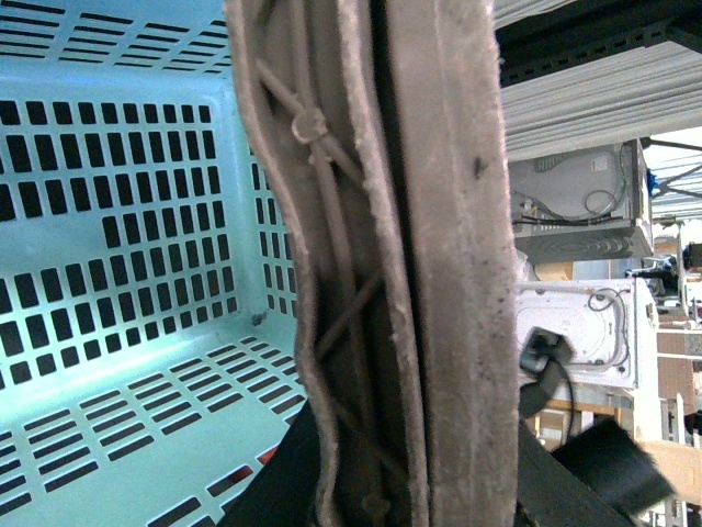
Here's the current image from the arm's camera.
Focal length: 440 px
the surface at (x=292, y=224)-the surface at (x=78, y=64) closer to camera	the surface at (x=292, y=224)
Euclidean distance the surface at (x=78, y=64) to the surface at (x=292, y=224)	26 cm
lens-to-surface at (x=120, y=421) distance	27 cm
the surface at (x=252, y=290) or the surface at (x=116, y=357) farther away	the surface at (x=252, y=290)
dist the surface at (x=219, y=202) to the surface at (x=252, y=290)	8 cm
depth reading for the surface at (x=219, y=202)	34 cm
